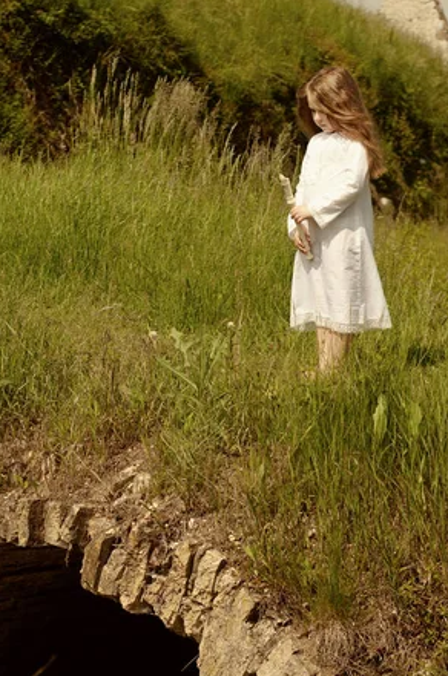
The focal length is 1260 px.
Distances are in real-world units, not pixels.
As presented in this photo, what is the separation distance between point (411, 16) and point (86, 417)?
853 inches

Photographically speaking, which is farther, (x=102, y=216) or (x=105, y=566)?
(x=102, y=216)

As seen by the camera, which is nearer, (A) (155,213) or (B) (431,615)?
(B) (431,615)

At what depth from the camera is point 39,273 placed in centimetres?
768

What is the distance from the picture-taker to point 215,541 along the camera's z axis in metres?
5.03

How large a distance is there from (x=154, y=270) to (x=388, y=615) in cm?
367

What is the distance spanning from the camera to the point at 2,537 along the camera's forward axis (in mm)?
5743

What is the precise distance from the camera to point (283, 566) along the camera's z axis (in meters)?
4.72

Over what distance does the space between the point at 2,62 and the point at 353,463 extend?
8.52m

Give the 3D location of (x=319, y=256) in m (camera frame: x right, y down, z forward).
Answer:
(0.47, -0.40, 6.13)

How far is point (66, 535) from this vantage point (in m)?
5.55

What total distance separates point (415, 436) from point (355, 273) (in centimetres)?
150

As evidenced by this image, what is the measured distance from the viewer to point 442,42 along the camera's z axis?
988 inches

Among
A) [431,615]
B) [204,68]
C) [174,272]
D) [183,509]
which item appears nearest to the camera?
[431,615]

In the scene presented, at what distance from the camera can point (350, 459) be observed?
16.0 feet

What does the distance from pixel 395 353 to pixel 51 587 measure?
100 inches

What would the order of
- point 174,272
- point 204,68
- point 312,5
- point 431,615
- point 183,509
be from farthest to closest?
point 312,5, point 204,68, point 174,272, point 183,509, point 431,615

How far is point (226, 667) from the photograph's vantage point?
4.80 meters

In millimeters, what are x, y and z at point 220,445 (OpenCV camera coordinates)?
(-16, 459, 5373)

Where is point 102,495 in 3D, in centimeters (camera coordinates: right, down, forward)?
(-54, 69, 552)

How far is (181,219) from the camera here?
28.2ft

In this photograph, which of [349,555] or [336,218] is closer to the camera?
[349,555]

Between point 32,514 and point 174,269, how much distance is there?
2.48m
